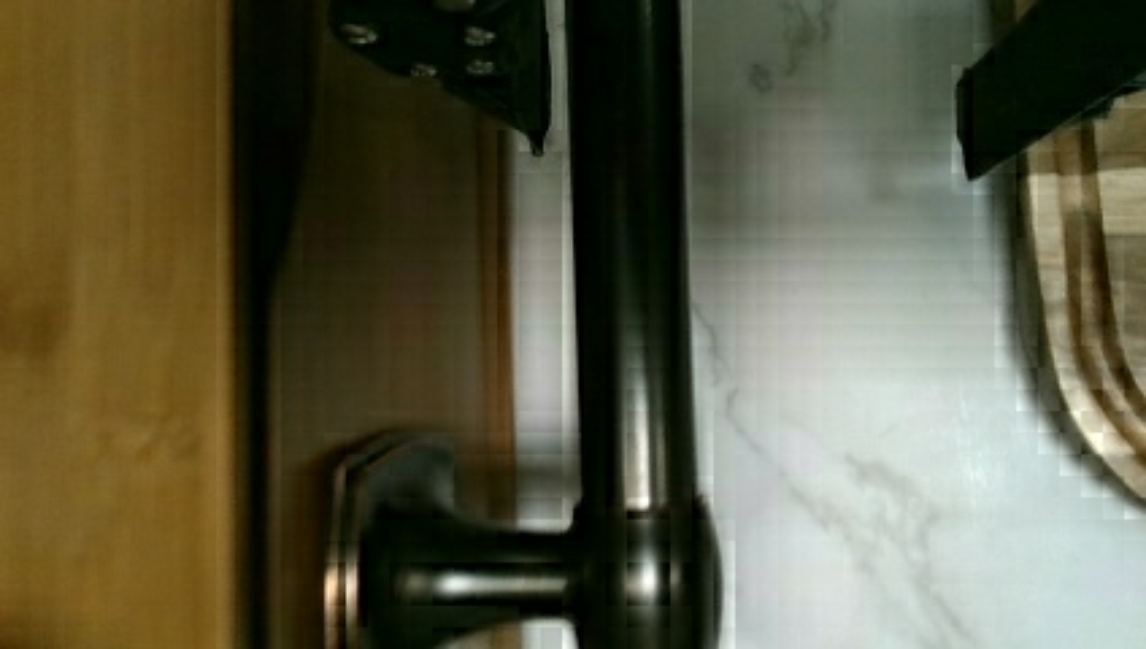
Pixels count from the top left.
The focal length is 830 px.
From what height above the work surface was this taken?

It's 0.229 metres up.

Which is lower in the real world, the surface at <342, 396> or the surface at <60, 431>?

It's the surface at <342, 396>.

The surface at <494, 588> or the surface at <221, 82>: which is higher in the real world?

The surface at <221, 82> is higher.

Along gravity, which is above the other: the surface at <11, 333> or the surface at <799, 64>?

The surface at <11, 333> is higher.

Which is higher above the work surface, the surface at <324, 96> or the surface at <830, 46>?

It's the surface at <324, 96>.

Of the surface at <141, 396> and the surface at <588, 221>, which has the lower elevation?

The surface at <588, 221> is lower.

